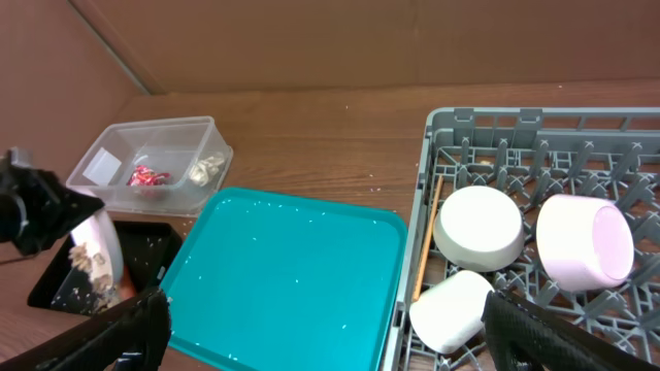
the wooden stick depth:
435 mm.
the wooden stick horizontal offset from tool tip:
120 mm to the right.
